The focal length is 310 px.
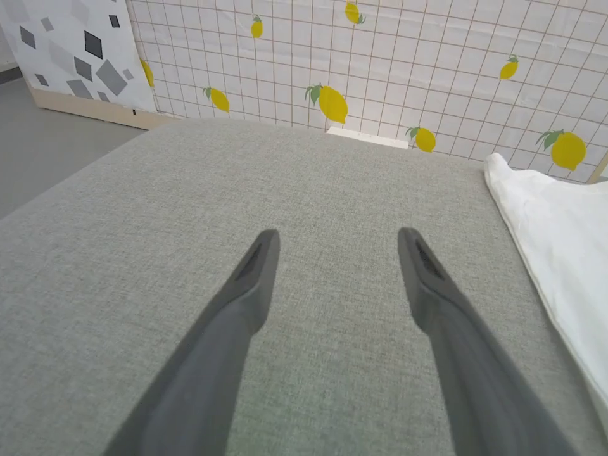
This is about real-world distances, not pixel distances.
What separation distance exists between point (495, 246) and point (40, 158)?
1.22 m

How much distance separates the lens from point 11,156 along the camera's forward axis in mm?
964

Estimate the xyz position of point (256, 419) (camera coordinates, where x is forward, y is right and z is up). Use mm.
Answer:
(132, -19, -80)

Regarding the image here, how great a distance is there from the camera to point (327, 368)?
148 millimetres

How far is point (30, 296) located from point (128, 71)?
1.02 metres

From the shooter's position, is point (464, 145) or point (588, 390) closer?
point (588, 390)

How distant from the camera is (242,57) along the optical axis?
0.83 metres

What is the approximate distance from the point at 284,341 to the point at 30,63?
1435 mm

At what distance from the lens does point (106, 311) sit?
17.1 cm

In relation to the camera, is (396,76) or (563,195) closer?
(563,195)

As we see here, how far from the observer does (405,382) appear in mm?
142

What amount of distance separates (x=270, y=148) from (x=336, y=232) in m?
0.14

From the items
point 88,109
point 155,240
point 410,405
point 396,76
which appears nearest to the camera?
point 410,405

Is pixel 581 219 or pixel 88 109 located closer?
pixel 581 219

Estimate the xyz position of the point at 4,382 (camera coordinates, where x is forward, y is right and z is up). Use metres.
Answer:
(0.142, -0.134, -0.069)

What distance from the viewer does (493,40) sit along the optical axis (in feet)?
2.03

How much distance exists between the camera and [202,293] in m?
0.18

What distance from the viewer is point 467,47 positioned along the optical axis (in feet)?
2.12

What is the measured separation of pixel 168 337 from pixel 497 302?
0.595 feet

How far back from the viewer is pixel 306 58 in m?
0.78

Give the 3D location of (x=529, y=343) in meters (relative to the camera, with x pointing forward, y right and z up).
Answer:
(0.155, 0.119, -0.061)

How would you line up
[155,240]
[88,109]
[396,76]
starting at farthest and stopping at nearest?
1. [88,109]
2. [396,76]
3. [155,240]

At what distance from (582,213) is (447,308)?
0.25 meters
